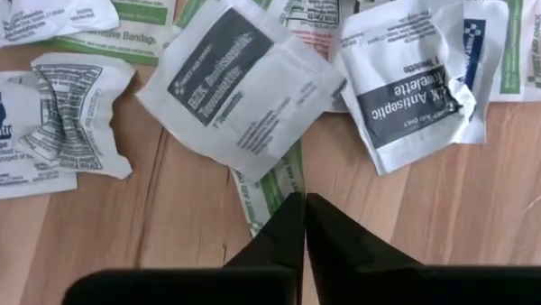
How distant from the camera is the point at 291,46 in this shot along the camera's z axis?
90 millimetres

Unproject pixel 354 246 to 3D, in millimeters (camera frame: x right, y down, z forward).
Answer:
(19, 21, 65)

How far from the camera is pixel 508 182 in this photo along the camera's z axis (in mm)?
90

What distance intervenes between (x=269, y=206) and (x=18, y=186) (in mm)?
86

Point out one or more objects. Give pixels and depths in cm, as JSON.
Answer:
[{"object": "pale-green strip packet", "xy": [273, 187], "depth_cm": 9.8}]

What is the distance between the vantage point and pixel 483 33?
8.9cm

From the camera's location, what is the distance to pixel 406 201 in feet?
0.301

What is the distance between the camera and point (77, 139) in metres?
0.094

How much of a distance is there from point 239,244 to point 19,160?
0.079m

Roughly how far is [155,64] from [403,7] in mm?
80

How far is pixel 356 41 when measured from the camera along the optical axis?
0.285 feet

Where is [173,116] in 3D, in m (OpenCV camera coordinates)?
(-0.031, -0.011, 0.094)

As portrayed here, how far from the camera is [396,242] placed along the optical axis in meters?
0.093

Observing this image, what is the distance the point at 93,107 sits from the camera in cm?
9.1

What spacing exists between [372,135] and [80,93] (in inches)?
3.54
